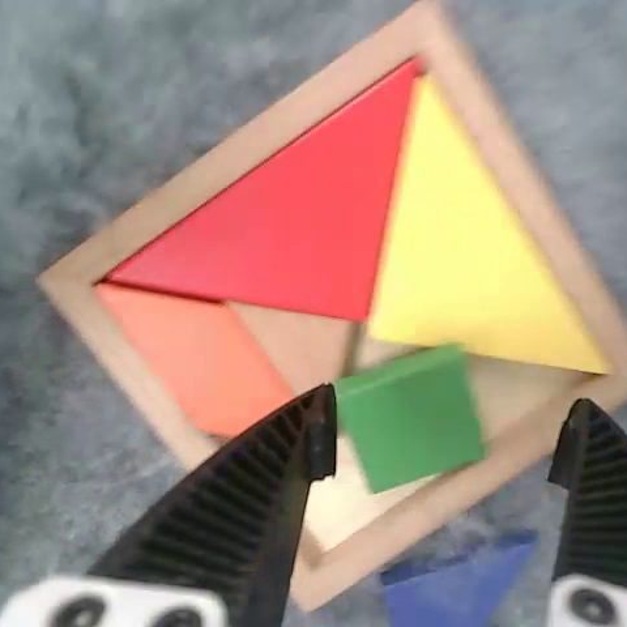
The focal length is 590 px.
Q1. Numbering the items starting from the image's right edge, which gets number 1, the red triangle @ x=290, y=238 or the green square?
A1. the green square

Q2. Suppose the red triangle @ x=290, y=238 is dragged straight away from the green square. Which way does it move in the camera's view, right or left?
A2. left

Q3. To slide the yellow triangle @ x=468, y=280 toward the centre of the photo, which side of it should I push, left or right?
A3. right

